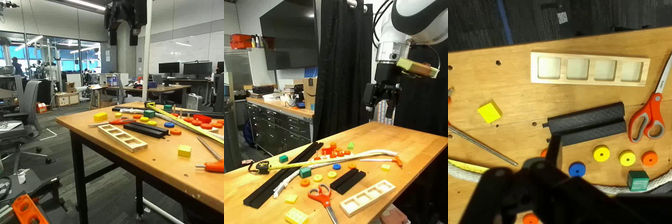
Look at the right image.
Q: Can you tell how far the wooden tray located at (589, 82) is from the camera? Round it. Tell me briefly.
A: 16 inches from the camera.
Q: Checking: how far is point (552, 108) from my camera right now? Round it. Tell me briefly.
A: Maybe 17 inches.
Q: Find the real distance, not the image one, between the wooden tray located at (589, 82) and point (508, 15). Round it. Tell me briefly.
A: The distance is about 38 inches.
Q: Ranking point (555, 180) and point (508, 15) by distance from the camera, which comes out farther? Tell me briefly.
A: It would be point (508, 15).
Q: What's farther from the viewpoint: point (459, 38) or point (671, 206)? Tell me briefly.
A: I'd go with point (459, 38).
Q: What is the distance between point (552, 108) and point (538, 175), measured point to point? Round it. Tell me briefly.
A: The distance is about 13 inches.
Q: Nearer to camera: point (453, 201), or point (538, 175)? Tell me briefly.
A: Point (538, 175), by the look of it.
